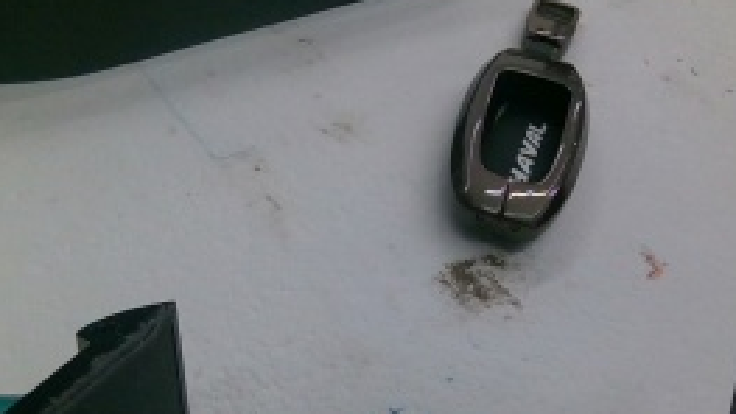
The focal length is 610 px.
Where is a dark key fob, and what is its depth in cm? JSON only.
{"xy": [519, 146], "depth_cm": 19.3}
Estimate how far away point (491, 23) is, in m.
0.26
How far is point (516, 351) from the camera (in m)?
0.16
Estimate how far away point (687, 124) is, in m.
0.23
